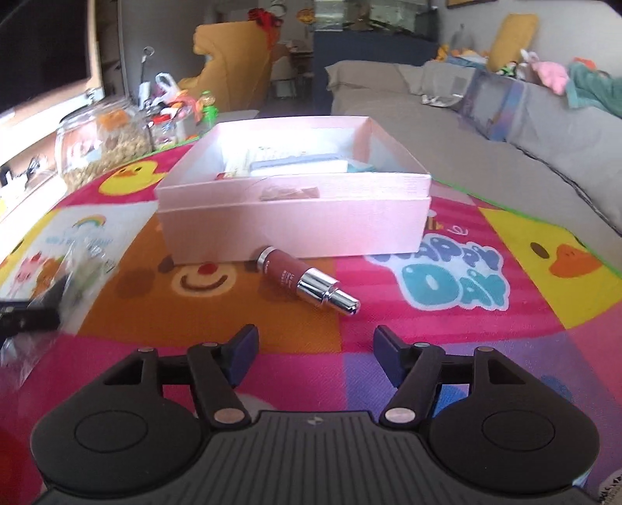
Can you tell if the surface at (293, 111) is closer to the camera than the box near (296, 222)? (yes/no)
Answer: no
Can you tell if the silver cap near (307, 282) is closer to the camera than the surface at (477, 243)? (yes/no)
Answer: yes
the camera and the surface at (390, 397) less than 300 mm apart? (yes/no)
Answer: yes
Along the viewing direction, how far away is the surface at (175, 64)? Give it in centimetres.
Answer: around 292.2 cm
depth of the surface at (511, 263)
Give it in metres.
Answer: around 0.241 m
